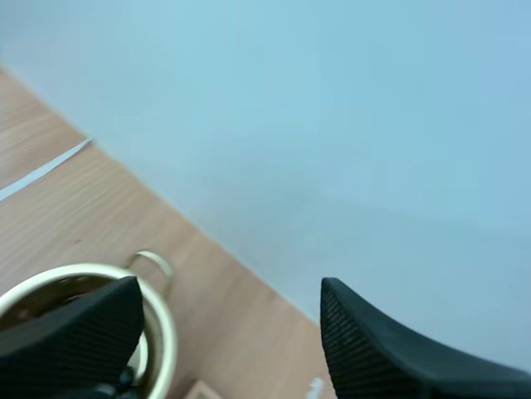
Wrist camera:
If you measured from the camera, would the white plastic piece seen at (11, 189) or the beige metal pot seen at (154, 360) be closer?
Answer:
the beige metal pot
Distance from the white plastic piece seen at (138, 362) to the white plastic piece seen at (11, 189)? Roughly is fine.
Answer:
283 millimeters
